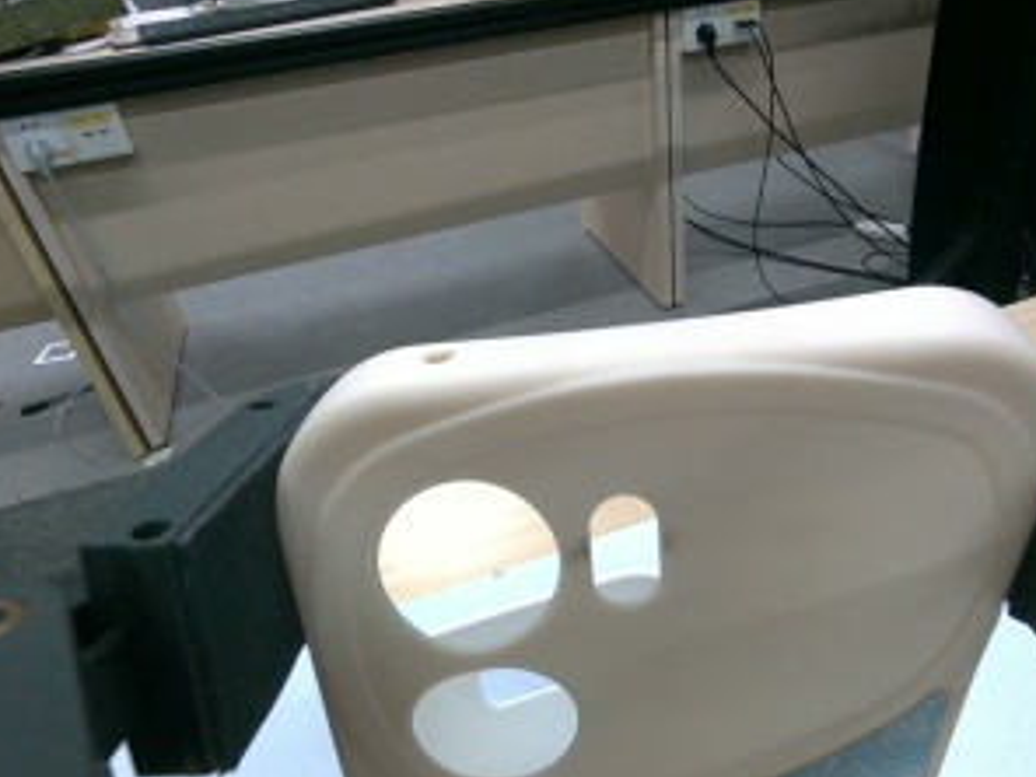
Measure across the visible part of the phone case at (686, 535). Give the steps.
Actual span ≈ 8.0 cm
Edge pixels: (281, 535), (1030, 535)
Apparent span = 1030 − 281 = 749 px
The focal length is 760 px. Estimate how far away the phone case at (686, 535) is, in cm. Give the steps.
Distance = focal length × actual span / apparent span = 760 × 8.0 / 749 = 8.1 cm
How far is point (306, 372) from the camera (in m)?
1.81
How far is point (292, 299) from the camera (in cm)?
214.0
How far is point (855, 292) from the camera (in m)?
1.83
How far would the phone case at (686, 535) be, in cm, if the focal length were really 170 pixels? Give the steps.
Distance = focal length × actual span / apparent span = 170 × 8.0 / 749 = 1.8 cm
